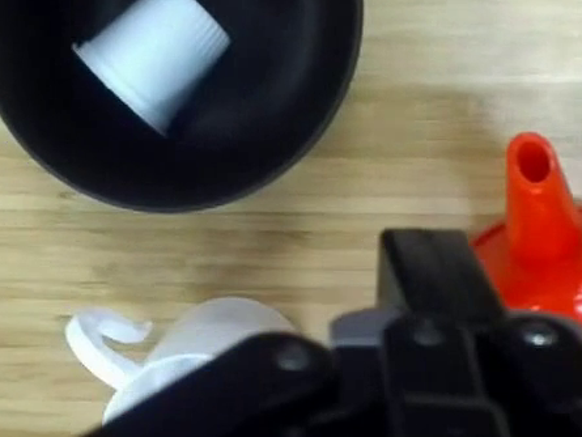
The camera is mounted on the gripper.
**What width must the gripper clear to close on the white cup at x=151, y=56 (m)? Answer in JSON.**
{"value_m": 0.046}

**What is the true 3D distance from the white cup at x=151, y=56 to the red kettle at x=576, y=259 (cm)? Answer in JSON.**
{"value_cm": 16.6}

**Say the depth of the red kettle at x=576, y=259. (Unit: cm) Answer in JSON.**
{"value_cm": 31.8}

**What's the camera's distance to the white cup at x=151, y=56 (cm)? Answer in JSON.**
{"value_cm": 35.4}

